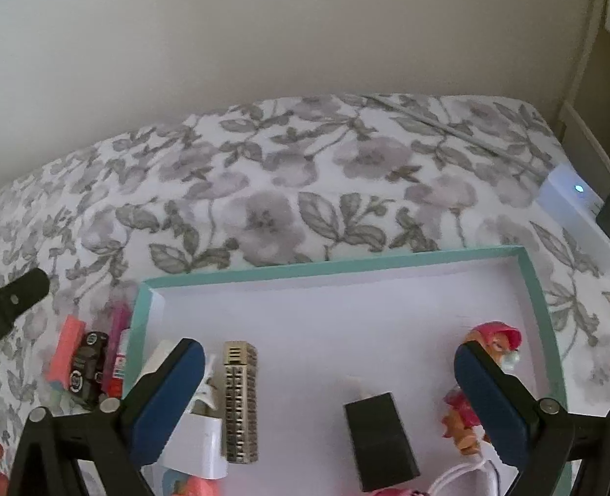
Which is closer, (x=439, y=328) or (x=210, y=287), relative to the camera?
(x=439, y=328)

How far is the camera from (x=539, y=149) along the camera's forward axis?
0.26 m

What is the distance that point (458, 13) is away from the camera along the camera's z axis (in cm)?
26.6

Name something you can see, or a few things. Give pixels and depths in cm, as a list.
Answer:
- tray (335, 267): 20.0 cm

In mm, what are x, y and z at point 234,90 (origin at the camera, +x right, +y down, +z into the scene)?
(-107, -231, 393)

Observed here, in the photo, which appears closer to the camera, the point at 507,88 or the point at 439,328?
the point at 439,328

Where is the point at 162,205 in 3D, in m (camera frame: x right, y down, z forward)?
(-0.144, -0.043, 0.278)

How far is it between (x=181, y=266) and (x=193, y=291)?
3.8cm

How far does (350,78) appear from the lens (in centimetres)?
36.9

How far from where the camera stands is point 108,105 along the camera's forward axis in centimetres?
40.1

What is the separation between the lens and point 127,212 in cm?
28.4

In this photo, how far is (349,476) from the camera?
0.15 m

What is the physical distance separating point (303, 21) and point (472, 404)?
0.42 m

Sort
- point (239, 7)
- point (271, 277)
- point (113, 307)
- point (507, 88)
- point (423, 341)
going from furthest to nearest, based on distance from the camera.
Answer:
point (507, 88) > point (239, 7) > point (113, 307) > point (271, 277) > point (423, 341)

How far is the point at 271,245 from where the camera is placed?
0.816 ft

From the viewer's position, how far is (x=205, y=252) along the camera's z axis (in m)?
0.26

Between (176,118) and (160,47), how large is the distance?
0.391 ft

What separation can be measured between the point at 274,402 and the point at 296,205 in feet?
0.51
